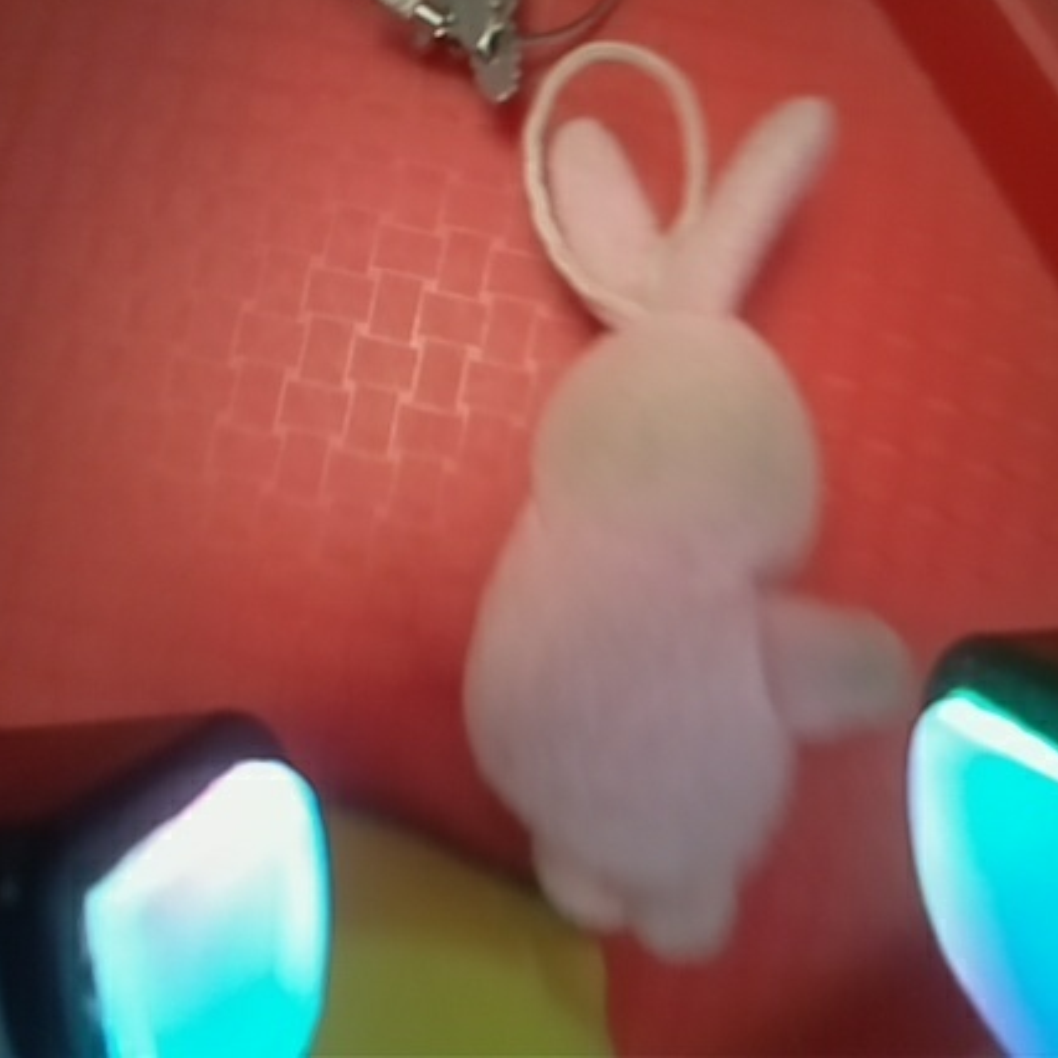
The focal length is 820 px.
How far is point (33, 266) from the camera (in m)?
0.112
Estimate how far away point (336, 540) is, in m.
0.116
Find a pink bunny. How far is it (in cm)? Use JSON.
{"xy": [646, 614], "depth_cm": 8.5}
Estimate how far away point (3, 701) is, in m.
0.110
